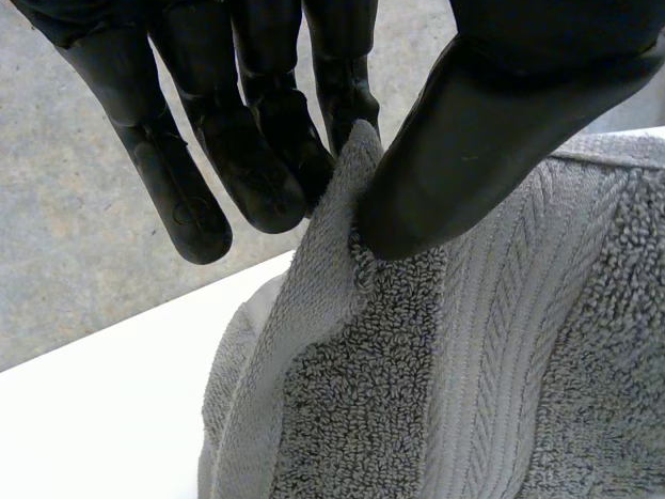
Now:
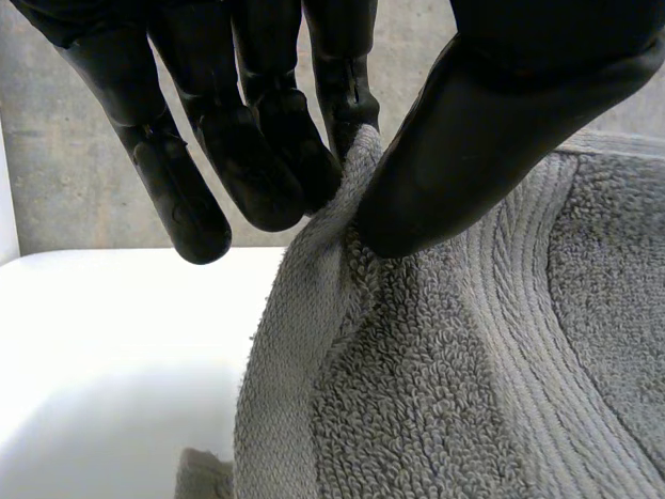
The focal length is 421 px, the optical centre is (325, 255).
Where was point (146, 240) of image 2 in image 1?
[13, 359]
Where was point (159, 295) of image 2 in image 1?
[30, 415]
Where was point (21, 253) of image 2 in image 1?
out of view
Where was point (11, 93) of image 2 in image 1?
out of view
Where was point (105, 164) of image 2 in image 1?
out of view
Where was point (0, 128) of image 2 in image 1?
out of view
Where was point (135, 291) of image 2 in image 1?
[5, 421]
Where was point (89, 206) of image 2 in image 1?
out of view
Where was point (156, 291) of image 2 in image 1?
[27, 411]
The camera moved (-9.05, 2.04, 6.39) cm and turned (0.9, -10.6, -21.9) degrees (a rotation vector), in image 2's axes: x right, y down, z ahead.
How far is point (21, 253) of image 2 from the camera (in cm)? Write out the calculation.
Same point in image 1: out of view, so can't triangulate
Depth ≈ 50.0 cm
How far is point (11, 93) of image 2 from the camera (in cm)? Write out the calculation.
Same point in image 1: out of view, so can't triangulate
Depth ≈ 46.0 cm
